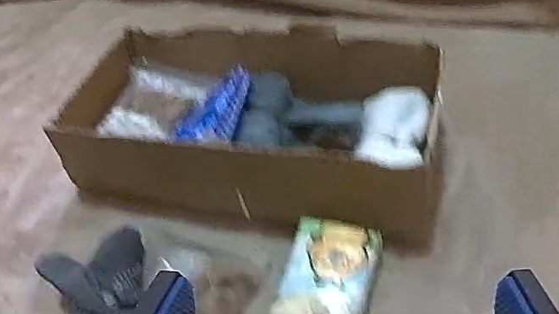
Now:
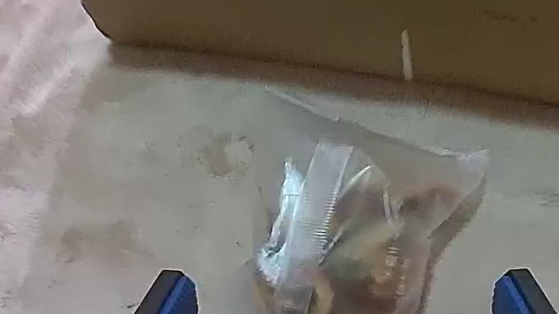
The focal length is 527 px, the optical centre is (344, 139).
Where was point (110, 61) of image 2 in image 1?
[78, 201]
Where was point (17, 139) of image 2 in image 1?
[17, 245]
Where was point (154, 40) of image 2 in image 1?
[105, 190]
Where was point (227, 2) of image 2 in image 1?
[146, 174]
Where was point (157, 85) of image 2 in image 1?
[107, 219]
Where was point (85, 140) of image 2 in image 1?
[62, 249]
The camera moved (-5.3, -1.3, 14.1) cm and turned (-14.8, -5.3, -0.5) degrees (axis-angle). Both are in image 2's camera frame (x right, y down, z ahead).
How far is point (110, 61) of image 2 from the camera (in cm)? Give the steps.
In image 1: (78, 201)
Lens distortion: too large to triangulate
Depth ≈ 22.8 cm
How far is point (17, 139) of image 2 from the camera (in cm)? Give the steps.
In image 1: (17, 245)
Lens distortion: too large to triangulate
Depth ≈ 21.5 cm
